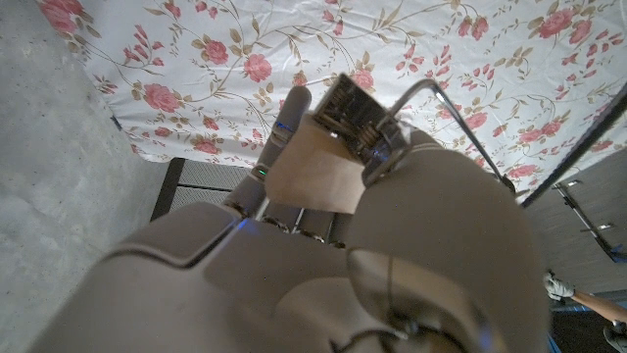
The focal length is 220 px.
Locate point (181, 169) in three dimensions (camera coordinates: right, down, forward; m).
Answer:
(-0.906, -0.091, 1.454)

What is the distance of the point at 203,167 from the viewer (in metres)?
1.515

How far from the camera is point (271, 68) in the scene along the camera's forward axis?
0.499 metres

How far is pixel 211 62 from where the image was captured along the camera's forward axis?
48.8 centimetres

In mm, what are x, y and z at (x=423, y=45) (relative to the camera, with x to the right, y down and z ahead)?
(224, -270, 460)

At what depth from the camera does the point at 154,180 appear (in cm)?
124.6

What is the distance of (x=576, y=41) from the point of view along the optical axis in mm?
457

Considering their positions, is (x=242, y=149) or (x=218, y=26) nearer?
(x=218, y=26)

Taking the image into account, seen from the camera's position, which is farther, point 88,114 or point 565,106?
point 88,114

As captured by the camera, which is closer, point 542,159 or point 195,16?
point 195,16

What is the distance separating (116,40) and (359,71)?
20.48 inches

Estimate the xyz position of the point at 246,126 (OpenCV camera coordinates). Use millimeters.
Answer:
(-203, -153, 623)

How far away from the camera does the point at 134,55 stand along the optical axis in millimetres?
477

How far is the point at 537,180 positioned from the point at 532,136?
303mm

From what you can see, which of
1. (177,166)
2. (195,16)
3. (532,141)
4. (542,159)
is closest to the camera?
(195,16)

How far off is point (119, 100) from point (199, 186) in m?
0.938

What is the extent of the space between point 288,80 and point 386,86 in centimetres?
23.9

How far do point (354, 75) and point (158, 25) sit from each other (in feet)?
1.353

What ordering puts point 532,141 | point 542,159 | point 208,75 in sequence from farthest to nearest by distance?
point 542,159 → point 532,141 → point 208,75

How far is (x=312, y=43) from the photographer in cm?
45.6

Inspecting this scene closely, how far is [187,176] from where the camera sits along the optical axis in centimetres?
145.0

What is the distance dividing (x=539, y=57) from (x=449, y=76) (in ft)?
0.600

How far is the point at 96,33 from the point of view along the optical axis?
0.444m
